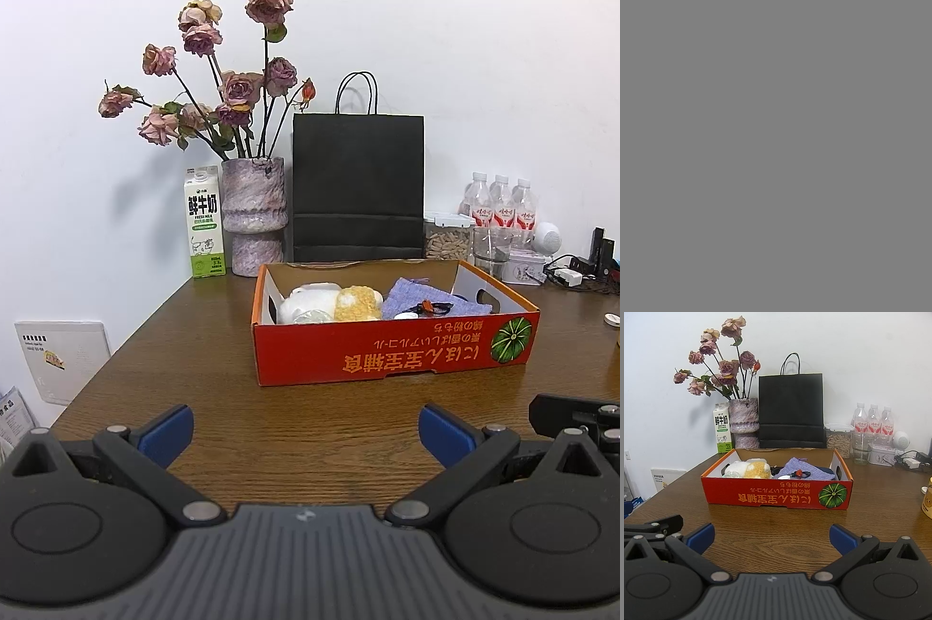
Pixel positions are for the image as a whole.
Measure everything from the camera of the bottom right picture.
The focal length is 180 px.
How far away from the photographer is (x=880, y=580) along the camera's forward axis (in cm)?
4.4

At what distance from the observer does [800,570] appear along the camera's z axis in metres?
0.22

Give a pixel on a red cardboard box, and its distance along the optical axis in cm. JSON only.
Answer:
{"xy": [777, 493], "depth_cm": 35.9}

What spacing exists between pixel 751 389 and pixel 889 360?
0.66m

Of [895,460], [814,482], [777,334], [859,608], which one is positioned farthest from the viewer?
[777,334]

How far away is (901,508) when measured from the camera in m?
0.34

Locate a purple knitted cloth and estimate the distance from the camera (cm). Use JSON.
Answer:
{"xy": [796, 466], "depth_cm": 47.6}

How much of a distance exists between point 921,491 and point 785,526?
0.44m

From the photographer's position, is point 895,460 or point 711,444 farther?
point 711,444

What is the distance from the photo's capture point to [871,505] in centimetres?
36.6

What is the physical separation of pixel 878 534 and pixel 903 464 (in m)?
0.47

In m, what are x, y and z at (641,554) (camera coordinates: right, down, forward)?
(-0.069, 0.043, 0.060)

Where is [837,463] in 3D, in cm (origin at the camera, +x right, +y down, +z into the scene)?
(16.8, -0.9, 47.7)

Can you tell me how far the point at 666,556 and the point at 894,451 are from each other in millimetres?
723

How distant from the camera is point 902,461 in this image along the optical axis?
0.60m

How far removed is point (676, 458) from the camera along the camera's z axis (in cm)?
104.1

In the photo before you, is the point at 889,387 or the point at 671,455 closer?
the point at 889,387

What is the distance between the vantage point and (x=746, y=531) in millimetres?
311

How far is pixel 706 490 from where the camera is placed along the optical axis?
384 millimetres
